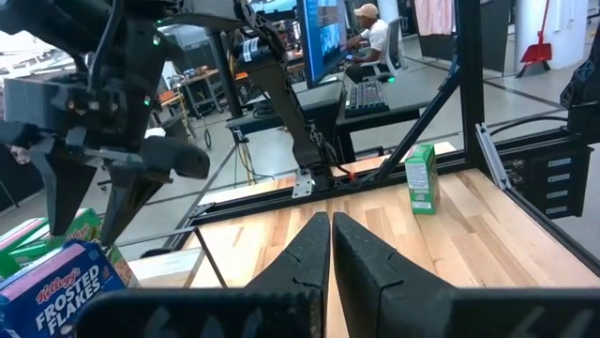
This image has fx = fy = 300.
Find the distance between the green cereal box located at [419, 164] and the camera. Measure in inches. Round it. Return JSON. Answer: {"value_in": 22}
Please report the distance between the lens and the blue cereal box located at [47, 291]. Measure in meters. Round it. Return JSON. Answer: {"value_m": 0.23}
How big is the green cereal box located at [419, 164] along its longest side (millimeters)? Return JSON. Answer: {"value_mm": 135}
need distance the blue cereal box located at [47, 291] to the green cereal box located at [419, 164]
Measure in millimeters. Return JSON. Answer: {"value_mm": 536}
